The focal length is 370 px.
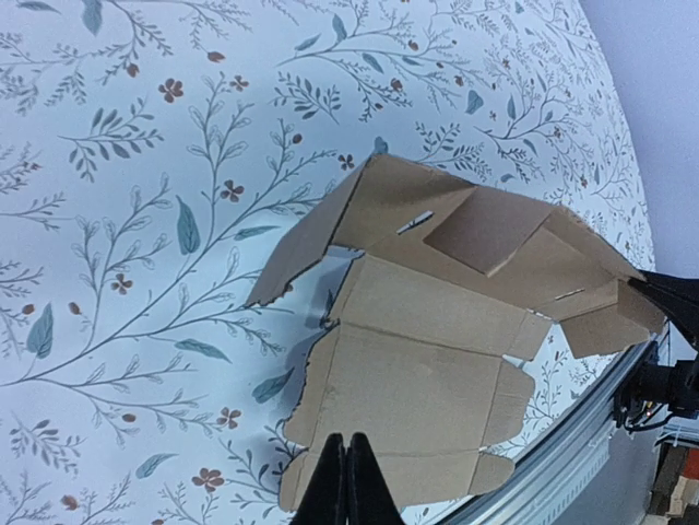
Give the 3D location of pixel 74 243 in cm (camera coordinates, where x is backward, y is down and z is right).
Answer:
(-17.6, -0.8, -15.7)

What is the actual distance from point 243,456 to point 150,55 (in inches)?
10.58

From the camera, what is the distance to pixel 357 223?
180 mm

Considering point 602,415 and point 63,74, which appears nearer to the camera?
point 63,74

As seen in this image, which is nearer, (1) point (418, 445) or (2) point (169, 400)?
(2) point (169, 400)

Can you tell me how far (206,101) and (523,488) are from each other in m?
0.47

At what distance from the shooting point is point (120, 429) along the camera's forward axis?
0.18 m

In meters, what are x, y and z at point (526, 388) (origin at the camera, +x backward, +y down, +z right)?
(-0.324, 0.130, 0.179)

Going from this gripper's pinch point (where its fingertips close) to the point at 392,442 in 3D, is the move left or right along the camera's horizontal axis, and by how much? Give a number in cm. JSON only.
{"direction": "right", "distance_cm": 3.5}

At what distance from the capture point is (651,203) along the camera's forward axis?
0.53 meters

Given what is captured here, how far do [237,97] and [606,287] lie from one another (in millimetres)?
293

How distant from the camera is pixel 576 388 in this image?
0.38 m

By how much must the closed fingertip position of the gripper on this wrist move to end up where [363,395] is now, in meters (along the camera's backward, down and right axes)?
(-0.154, 0.044, 0.012)

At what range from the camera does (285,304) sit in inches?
9.09

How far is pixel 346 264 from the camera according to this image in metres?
0.25

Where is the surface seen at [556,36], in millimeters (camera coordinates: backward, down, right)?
(-426, -326, 312)

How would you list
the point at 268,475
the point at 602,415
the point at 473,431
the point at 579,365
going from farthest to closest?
the point at 602,415, the point at 579,365, the point at 473,431, the point at 268,475

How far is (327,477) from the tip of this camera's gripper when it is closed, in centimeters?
2.4

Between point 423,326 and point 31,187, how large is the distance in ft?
0.93

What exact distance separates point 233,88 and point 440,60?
19.7 centimetres

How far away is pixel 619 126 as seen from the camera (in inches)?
19.58

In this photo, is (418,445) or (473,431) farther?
(473,431)

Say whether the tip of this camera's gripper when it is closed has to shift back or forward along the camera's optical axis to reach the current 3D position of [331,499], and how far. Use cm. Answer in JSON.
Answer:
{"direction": "back", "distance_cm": 3.0}

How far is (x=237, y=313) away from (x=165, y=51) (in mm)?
179

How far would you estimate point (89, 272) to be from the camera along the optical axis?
0.588ft

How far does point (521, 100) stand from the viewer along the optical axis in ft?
1.18

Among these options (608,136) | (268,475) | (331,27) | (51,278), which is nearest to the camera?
(51,278)
